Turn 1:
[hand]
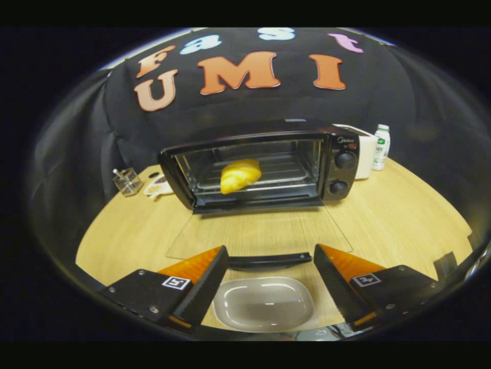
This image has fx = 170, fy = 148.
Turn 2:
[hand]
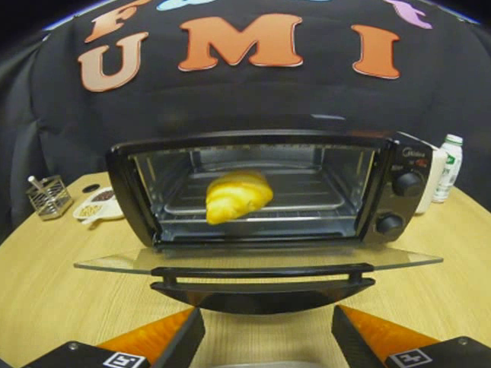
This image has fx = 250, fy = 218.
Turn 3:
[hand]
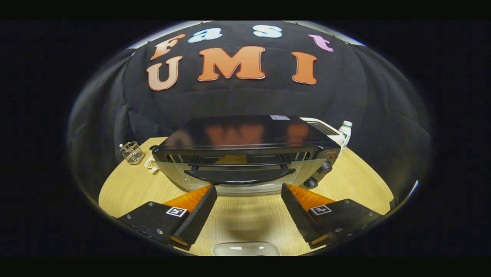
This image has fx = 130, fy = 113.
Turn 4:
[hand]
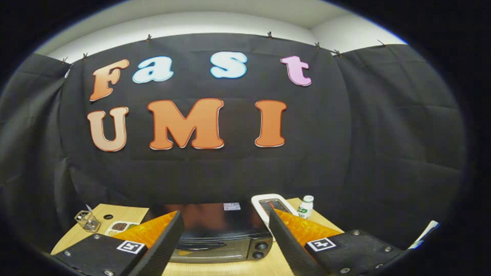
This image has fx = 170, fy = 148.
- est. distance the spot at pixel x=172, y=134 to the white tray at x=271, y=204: 679 mm.
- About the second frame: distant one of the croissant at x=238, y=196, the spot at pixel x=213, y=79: The spot at pixel x=213, y=79.
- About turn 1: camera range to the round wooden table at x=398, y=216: 242 mm.
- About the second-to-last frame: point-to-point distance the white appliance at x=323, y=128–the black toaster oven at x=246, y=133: 322 mm.
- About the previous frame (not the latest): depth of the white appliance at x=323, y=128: 400 mm.
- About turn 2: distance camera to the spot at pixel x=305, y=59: 775 mm.
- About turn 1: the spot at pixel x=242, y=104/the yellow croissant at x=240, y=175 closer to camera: The yellow croissant at x=240, y=175.
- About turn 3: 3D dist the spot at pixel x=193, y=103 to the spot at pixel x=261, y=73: 543 mm.
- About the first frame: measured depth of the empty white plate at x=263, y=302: 165 mm.
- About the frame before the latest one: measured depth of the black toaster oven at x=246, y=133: 247 mm.
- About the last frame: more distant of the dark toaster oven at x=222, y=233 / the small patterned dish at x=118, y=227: The small patterned dish.
